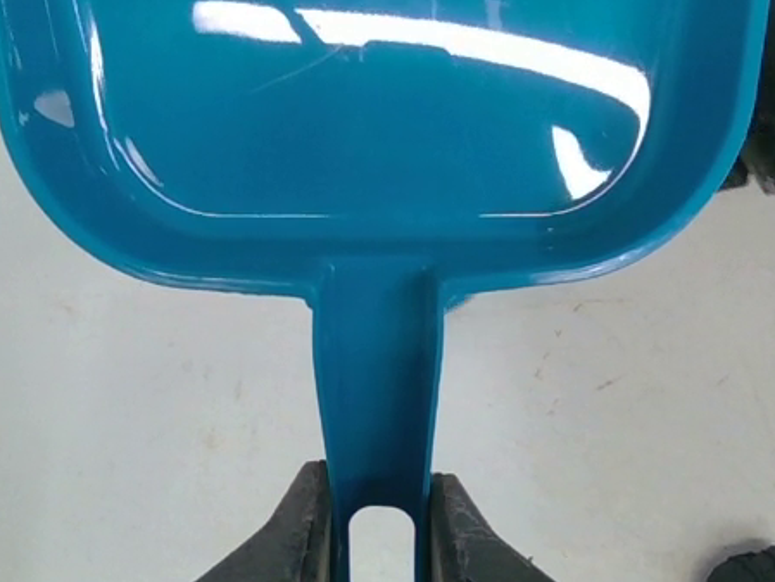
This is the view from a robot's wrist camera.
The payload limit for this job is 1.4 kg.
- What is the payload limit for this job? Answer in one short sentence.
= The payload limit is 1.4 kg.
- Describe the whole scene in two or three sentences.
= A gripper with dark jaws holds a shiny blue plastic pan by its handle. Below it is a pale, scuffed surface, and parts of dark objects show at the right edge.
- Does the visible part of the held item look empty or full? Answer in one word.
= Empty
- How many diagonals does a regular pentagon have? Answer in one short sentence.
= A regular pentagon has five diagonals.
- How far forward of the tool tip is the blue dustpan at (380,120), along the tool axis? Give it in millimetres. Number only.
= 35
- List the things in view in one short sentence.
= There is a blue plastic pan with a handle, a pair of dark gripper jaws, a pale scuffed surface and parts of dark objects at the right edge.
